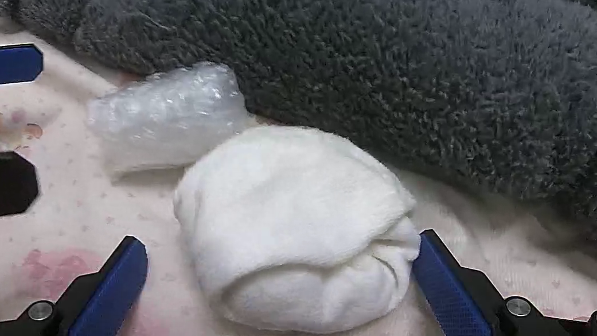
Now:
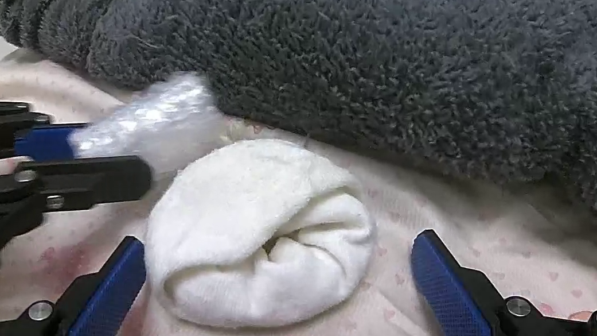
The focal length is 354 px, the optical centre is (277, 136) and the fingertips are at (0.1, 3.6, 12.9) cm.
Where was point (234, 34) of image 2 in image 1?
[268, 25]
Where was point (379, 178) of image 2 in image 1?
[404, 185]
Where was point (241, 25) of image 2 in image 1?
[280, 16]
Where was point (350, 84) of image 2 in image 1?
[396, 93]
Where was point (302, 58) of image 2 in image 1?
[347, 60]
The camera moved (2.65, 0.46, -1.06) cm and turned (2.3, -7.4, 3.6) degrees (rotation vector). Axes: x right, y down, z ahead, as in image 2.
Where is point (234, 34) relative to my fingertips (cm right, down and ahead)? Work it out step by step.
In image 1: (268, 25)
Lens distortion: small
With the camera's turn undone = (268, 25) rotated by (-2.3, 7.4, -3.6) degrees = (307, 39)
Parallax in x = 307 − 234 = 73 px
Pixels from centre = 307 − 277 = 30 px
Depth = (focal length × move right − pixels from centre × move ahead) / parallax = (354 × 2.65 − 30 × (-1.06)) / 73 = (938.1 − (-31.8)) / 73 = 969.9 / 73 = 13.3 cm
Right of the camera ≈ -1.7 cm
Down from the camera ≈ -4.0 cm
Offset = (right, down, depth) − fingertips = (-1.7, -4.0, 13.3) − (0.1, 3.6, 12.9) = (-1.8, -7.6, 0.4) cm
Is that point where the fingertips would close? no
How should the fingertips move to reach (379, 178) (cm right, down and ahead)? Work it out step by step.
In image 1: (404, 185)
Lens distortion: small
With the camera's turn undone = (404, 185) rotated by (-2.3, 7.4, -3.6) degrees = (463, 193)
Parallax in x = 463 − 379 = 84 px
Pixels from centre = 463 − 277 = 186 px
Depth = (focal length × move right − pixels from centre × move ahead) / parallax = (354 × 2.65 − 186 × (-1.06)) / 84 = (938.1 − (-197.16)) / 84 = 1135.26 / 84 = 13.5 cm
Right of the camera ≈ 4.1 cm
Down from the camera ≈ 1.7 cm
Offset = (right, down, depth) − fingertips = (4.1, 1.7, 13.5) − (0.1, 3.6, 12.9) = (4.0, -1.9, 0.6) cm
Is that point where the fingertips would close? maybe
